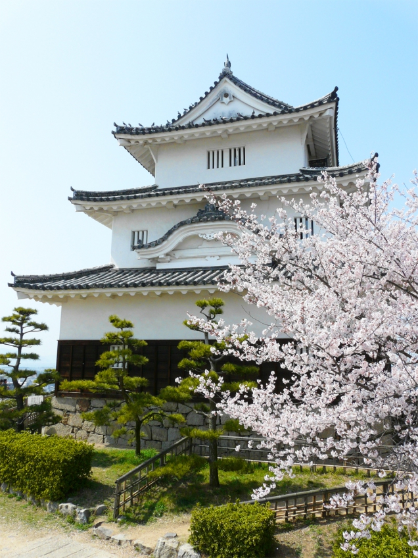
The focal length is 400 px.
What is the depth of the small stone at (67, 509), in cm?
712.5
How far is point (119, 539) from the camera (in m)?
6.23
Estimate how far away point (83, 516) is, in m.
6.90
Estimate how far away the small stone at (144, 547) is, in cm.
597.3
